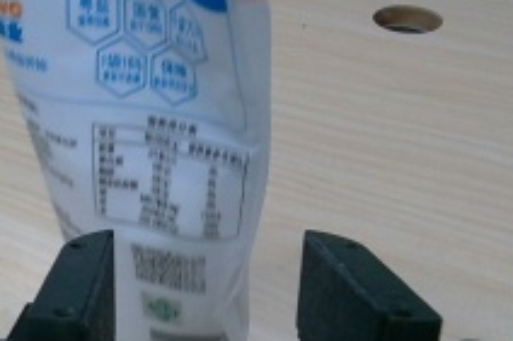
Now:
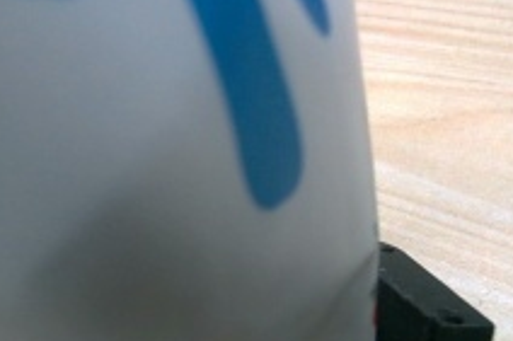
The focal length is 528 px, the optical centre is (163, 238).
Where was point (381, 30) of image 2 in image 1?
hidden
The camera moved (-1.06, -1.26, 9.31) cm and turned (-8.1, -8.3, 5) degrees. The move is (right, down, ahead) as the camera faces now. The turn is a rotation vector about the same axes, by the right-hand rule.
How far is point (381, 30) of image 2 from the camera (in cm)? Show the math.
In image 1: hidden, so can't triangulate
Depth ≈ 18.3 cm
